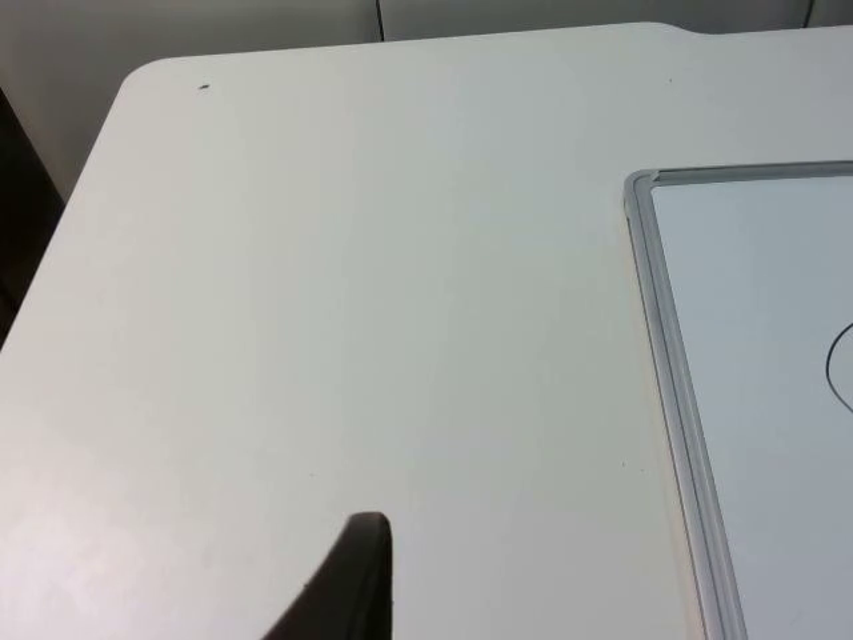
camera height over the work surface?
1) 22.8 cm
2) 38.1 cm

2

